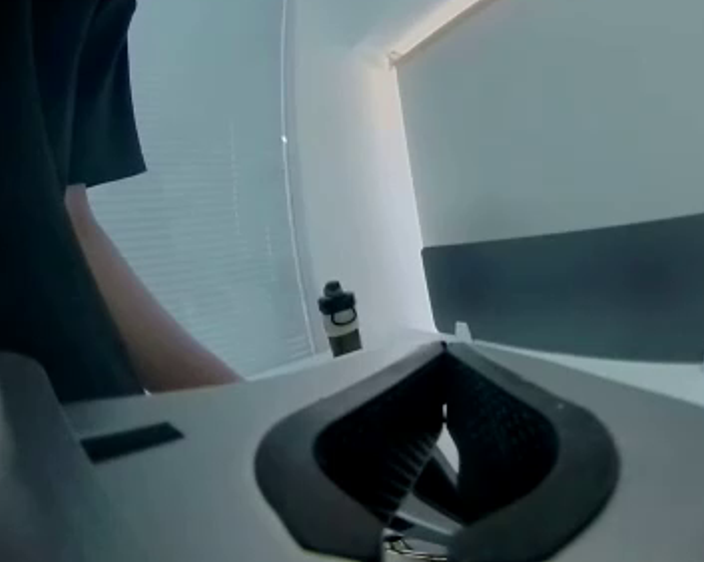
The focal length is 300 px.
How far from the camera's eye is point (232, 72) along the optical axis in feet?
2.494

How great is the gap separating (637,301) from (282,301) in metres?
0.841

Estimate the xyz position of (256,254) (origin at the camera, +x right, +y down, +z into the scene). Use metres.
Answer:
(-0.263, -0.066, 0.860)

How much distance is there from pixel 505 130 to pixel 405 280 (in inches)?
22.99

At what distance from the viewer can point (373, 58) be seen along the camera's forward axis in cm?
89.3

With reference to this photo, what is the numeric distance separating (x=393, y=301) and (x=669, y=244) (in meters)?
0.802

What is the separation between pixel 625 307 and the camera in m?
0.377

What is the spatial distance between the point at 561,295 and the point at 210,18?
1.184m

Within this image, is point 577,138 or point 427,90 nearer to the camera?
point 577,138

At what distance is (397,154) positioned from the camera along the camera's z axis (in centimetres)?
97.3

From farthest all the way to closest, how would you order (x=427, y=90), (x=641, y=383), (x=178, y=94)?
(x=427, y=90)
(x=178, y=94)
(x=641, y=383)

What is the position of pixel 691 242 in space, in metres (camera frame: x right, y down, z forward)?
(0.470, -0.018, 0.256)

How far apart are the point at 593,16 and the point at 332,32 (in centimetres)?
82.4

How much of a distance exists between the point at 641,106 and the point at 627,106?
32 mm

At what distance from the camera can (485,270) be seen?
0.620 metres

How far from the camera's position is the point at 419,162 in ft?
3.144

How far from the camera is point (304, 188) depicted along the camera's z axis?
86.3cm

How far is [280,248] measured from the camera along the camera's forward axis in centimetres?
88.4

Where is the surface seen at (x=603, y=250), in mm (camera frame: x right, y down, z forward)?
(402, -27, 382)

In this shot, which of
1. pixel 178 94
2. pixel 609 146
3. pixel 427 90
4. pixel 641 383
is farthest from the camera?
pixel 427 90

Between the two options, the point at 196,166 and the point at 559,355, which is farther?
the point at 196,166

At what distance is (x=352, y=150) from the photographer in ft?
2.973
